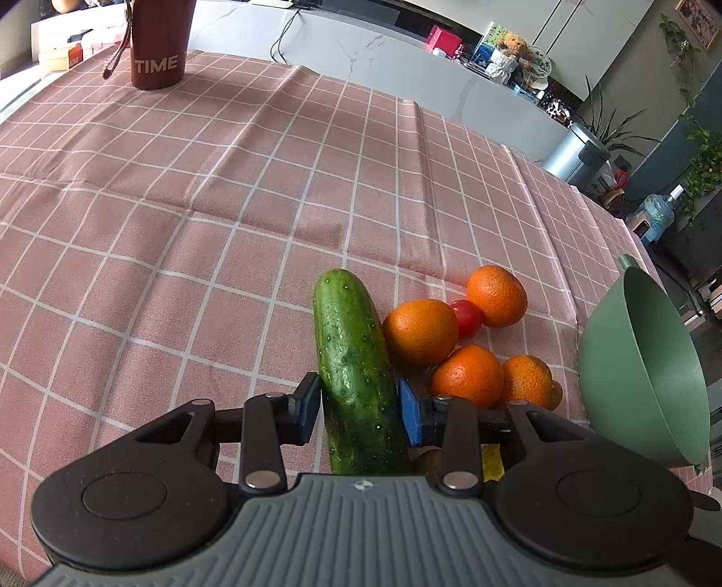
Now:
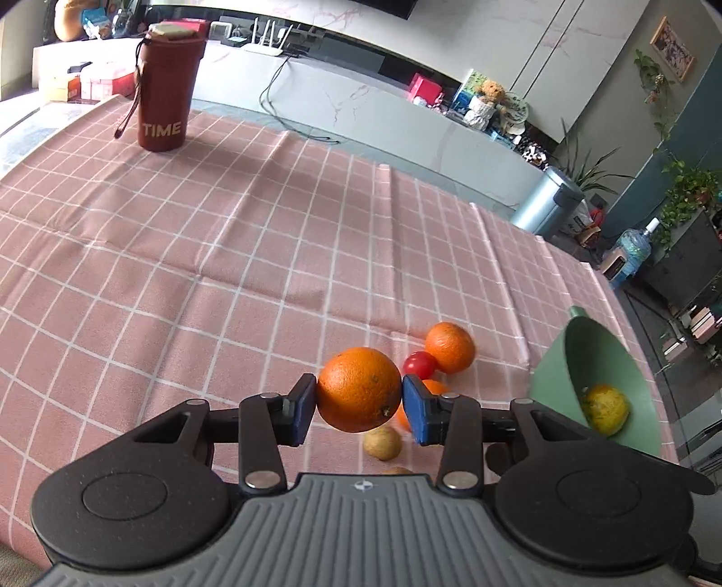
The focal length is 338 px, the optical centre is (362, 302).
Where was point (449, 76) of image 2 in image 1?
[469, 28]
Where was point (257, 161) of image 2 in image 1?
[264, 93]
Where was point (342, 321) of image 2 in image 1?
[365, 261]
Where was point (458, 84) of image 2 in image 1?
[479, 36]
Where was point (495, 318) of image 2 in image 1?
[538, 267]
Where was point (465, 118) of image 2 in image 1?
[486, 71]
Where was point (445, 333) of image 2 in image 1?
[492, 277]
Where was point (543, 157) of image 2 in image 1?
[567, 114]
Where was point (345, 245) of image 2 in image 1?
[367, 178]
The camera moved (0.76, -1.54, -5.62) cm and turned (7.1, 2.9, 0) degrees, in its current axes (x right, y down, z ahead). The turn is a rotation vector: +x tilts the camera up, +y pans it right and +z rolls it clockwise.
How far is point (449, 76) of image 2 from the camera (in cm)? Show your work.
In image 1: (469, 28)
Lens distortion: too large to triangulate
Depth ≈ 149.5 cm
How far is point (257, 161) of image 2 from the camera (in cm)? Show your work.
In image 1: (264, 93)
Lens distortion: too large to triangulate
Depth ≈ 40.2 cm
